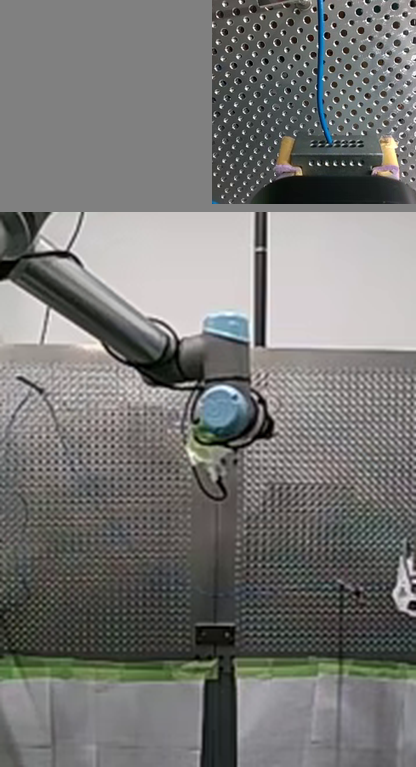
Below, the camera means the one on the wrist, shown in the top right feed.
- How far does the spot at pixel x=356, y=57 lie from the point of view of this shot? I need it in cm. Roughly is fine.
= 31
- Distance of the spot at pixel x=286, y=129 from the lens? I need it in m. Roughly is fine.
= 0.35
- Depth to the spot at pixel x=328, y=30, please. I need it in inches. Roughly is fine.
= 12
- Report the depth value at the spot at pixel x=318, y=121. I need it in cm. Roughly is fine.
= 34
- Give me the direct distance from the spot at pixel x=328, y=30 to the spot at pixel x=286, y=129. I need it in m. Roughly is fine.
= 0.14
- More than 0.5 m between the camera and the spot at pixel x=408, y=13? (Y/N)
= N
